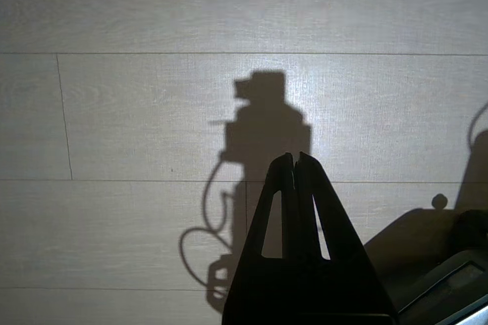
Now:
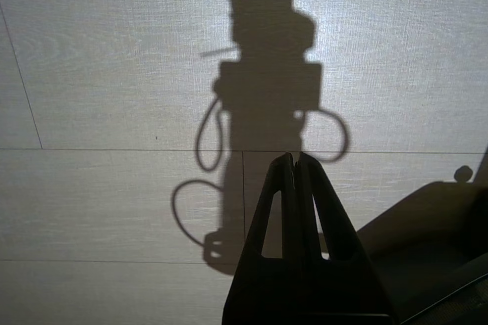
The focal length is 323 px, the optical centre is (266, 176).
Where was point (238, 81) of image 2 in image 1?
[242, 122]
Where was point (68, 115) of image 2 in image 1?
[98, 150]
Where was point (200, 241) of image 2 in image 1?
[206, 267]
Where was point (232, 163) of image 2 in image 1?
[236, 193]
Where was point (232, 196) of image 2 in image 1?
[236, 222]
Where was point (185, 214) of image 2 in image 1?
[193, 241]
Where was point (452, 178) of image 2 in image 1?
[430, 205]
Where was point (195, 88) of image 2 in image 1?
[207, 128]
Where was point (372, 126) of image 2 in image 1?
[356, 159]
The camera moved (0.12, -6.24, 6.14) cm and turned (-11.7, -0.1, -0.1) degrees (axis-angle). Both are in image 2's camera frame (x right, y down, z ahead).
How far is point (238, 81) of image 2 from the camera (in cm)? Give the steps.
In image 1: (242, 122)
Lens distortion: small
Corrected for the turn = (242, 122) rotated by (11.7, 0.1, 0.1) degrees = (241, 51)
Disparity in y = 51 − 81 = -30 px
Pixels from centre = 51 − 176 = -125 px
Depth = (focal length × move down − pixels from centre × move ahead) / disparity = (323 × (-6.24) − (-125) × 6.14) / (-30) = (-2015.52 − (-767.5)) / (-30) = -1248.02 / (-30) = 41.6 cm
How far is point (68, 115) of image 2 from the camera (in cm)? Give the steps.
In image 1: (98, 150)
Lens distortion: small
Corrected for the turn = (98, 150) rotated by (11.7, 0.1, 0.1) degrees = (92, 81)
Disparity in y = 81 − 115 = -34 px
Pixels from centre = 81 − 176 = -95 px
Depth = (focal length × move down − pixels from centre × move ahead) / disparity = (323 × (-6.24) − (-95) × 6.14) / (-34) = (-2015.52 − (-583.3)) / (-34) = -1432.22 / (-34) = 42.1 cm
